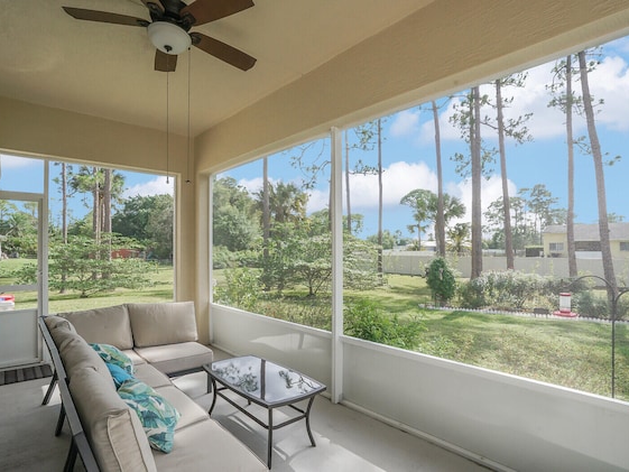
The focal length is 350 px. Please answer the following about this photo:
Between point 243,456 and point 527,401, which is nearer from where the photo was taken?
point 243,456

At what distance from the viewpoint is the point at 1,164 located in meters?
3.73

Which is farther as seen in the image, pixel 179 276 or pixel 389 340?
pixel 179 276

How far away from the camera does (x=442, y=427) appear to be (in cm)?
238

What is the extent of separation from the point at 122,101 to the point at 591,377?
4.60m

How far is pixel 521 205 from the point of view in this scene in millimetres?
2184

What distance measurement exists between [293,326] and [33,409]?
2.28m

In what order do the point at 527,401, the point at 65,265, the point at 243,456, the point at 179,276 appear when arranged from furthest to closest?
the point at 179,276 > the point at 65,265 > the point at 527,401 > the point at 243,456

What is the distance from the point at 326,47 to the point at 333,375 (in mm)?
2738

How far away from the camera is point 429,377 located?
245cm

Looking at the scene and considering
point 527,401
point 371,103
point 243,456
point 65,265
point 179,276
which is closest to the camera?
point 243,456

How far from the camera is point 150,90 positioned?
11.4 ft

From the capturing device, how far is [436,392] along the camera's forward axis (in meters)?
2.42

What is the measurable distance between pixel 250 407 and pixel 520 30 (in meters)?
3.20

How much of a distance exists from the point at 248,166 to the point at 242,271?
4.40ft

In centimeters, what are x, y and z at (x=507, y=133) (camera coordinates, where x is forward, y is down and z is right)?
(224, -65, 122)

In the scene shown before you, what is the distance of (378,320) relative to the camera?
2903 mm

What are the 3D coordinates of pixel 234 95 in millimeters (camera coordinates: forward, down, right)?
(3679, -1502, -858)

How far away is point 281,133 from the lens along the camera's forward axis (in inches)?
137

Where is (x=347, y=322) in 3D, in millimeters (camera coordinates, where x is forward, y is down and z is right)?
(3084, 766, 284)

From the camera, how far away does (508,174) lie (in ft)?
7.30

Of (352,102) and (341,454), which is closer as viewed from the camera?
(341,454)

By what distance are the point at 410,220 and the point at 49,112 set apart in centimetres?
411
